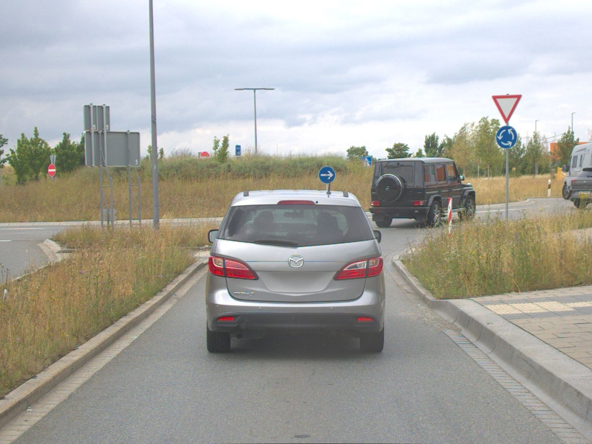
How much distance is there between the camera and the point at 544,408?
9.28m

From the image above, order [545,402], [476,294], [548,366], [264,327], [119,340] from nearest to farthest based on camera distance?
[545,402] < [548,366] < [264,327] < [119,340] < [476,294]

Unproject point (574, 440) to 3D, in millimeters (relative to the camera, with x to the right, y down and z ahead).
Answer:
(1771, 1379, 8042)

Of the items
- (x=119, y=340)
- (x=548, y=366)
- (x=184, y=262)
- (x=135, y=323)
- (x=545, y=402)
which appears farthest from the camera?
(x=184, y=262)

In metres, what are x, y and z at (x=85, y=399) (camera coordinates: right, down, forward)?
(-1.58, 1.32, 9.54)

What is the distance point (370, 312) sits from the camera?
11.6 m

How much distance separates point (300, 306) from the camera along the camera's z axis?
11594mm

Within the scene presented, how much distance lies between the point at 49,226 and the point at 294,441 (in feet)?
111

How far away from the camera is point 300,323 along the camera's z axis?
11.6m

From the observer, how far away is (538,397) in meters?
9.75

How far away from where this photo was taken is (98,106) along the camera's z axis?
1250 inches

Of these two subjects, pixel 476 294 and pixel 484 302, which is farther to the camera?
pixel 476 294

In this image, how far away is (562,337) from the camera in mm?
12001

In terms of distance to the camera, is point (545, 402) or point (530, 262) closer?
point (545, 402)

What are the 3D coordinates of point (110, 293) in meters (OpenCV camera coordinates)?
(-2.10, 0.81, 14.39)

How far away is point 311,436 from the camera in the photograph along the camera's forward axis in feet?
26.7

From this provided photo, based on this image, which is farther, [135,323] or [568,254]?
[568,254]

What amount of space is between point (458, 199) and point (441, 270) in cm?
1076

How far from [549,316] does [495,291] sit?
342cm

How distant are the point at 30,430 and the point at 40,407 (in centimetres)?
86

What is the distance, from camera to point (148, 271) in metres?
19.2

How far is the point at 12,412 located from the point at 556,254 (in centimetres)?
1117

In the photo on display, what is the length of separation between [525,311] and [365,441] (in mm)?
7097
